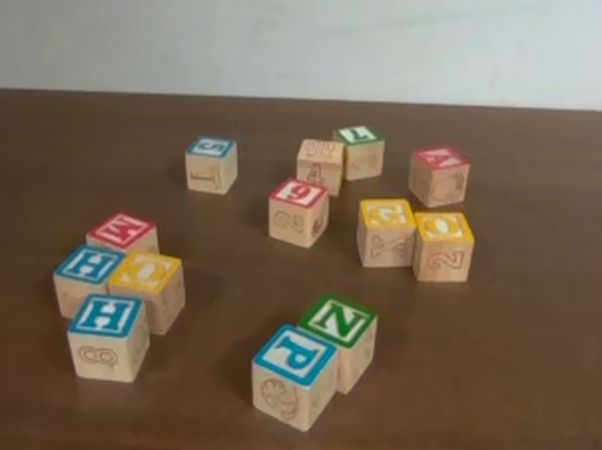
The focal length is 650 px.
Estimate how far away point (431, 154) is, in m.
0.46
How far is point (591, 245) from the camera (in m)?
0.42
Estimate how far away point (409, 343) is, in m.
0.34
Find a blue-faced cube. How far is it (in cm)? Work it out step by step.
Location: (110, 321)
Edge pixels: (108, 295), (108, 379)
Apparent size = 379 - 295 = 84 px
Real size: about 4.0 cm
Depth = focal length * real size / apparent size = 650 * 4.0 / 84 = 31.0 cm
